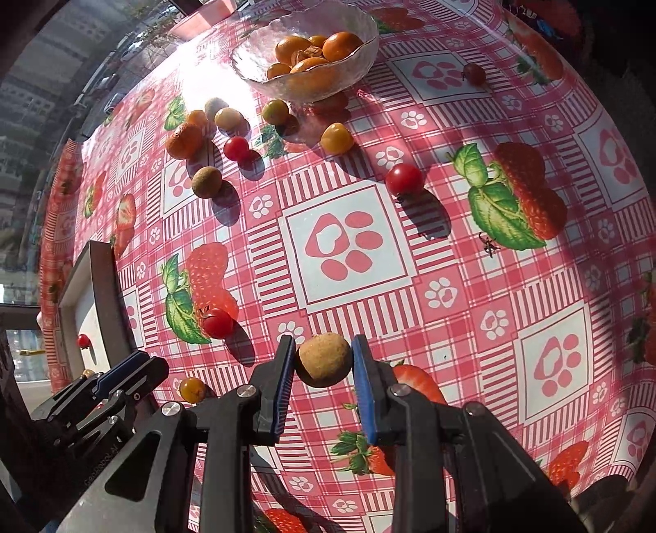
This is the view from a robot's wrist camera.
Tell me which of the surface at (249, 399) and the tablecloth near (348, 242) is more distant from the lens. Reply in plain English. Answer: Depth comparison of the surface at (249, 399) and the tablecloth near (348, 242): the farther is the tablecloth near (348, 242).
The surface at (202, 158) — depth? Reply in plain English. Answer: The distance from the camera to the surface at (202, 158) comes out to 20.2 centimetres.
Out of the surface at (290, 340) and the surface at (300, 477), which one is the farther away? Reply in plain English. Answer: Of the surface at (290, 340) and the surface at (300, 477), the one sitting further away is the surface at (300, 477).
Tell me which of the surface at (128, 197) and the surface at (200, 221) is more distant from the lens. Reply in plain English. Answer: Ranking the surface at (128, 197) and the surface at (200, 221) by depth, the farther comes out as the surface at (128, 197).
